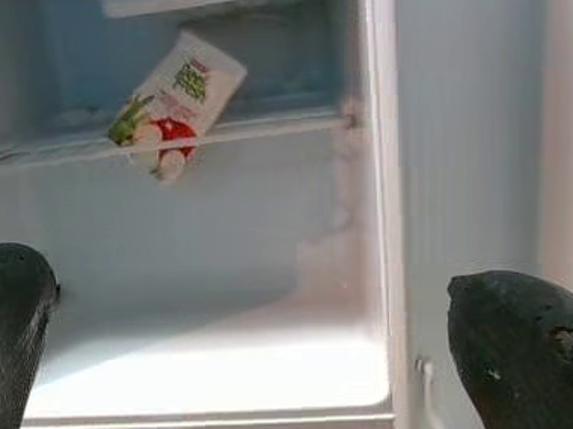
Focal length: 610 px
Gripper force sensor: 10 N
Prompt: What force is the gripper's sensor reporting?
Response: The gripper's force sensor reports 10 N.

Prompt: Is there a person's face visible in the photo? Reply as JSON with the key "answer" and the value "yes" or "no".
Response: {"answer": "no"}

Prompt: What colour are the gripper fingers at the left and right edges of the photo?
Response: Black or very dark

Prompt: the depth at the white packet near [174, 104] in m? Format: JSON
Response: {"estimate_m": 0.536}

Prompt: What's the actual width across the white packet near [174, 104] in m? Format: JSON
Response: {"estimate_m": 0.073}

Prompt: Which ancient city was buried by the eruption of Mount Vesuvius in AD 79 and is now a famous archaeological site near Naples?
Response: Pompeii was buried by the eruption of Mount Vesuvius in AD 79.

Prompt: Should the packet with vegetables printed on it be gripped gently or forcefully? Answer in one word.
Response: Gently

